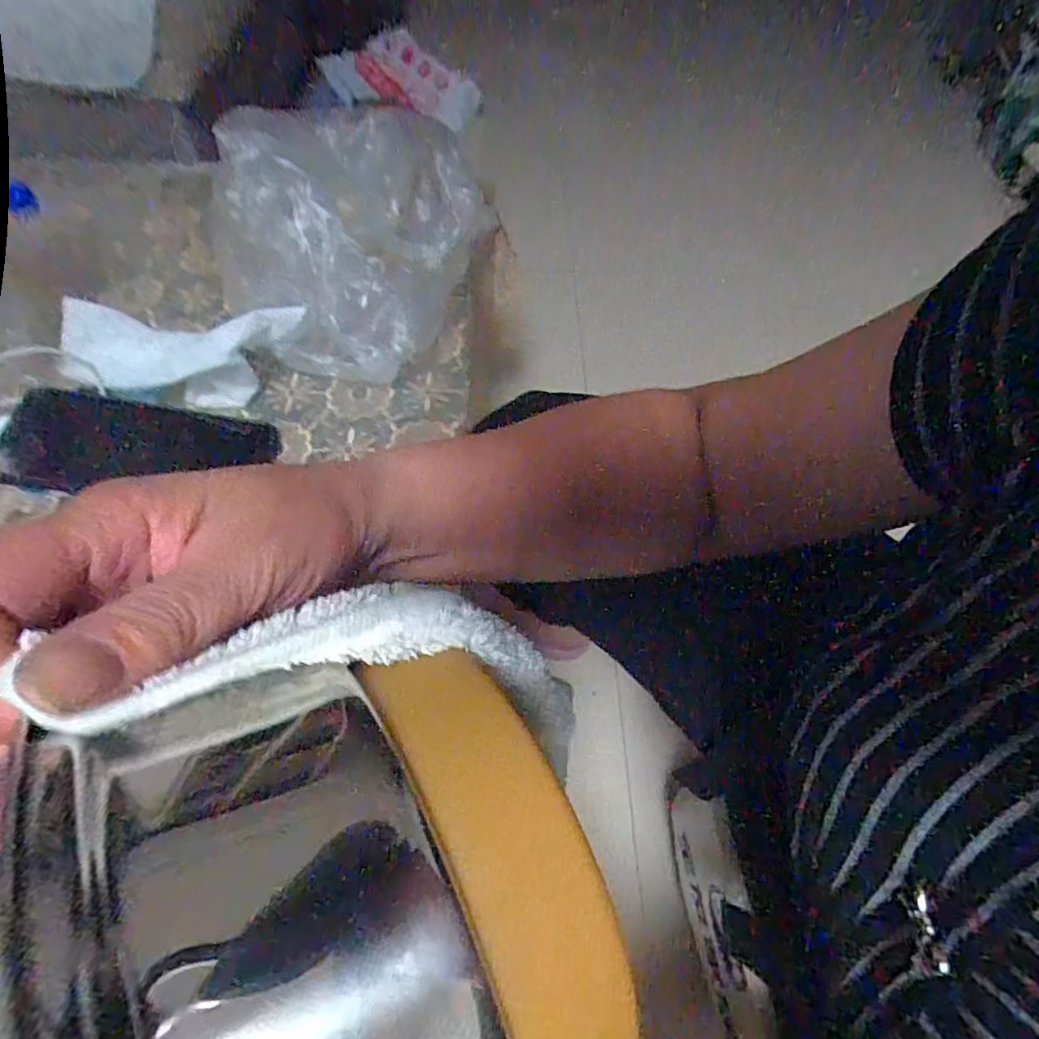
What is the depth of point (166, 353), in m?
0.41
